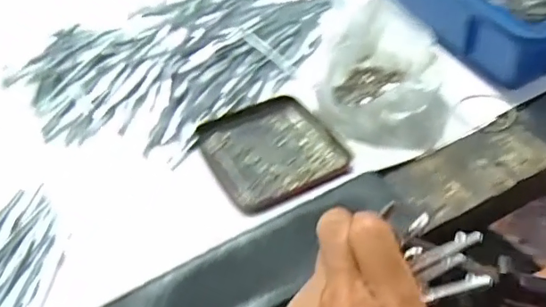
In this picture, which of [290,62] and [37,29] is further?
[37,29]

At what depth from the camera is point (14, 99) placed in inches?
18.03

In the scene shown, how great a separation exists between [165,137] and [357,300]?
0.257m

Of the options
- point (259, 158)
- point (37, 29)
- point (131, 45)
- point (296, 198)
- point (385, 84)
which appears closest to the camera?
point (296, 198)

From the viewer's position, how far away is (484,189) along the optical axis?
1.232 feet

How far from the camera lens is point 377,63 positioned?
0.471 meters

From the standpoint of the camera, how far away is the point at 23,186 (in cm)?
38.9

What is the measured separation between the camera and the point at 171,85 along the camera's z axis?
1.494 ft

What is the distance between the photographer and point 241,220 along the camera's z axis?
13.89 inches

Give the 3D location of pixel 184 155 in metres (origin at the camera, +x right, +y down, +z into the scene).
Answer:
(-0.070, 0.002, 0.401)

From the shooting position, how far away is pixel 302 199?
36.1cm

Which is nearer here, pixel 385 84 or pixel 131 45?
pixel 385 84

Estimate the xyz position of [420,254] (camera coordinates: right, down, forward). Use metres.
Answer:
(0.063, 0.043, 0.218)

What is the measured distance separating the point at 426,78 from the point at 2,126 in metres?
0.361

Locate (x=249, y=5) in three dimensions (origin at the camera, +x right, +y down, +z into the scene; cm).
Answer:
(-2.6, -16.5, 56.8)

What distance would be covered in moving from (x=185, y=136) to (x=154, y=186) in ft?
0.168

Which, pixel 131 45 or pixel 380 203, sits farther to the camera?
pixel 131 45

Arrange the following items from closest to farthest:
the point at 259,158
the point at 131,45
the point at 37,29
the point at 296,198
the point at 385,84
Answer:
1. the point at 296,198
2. the point at 259,158
3. the point at 385,84
4. the point at 131,45
5. the point at 37,29

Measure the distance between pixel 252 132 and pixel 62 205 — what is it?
155mm

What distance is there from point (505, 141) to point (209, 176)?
23.8 centimetres

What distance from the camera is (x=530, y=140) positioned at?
1.343 ft

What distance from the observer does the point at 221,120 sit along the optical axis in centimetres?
41.9

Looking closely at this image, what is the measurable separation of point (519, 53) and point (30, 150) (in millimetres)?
413
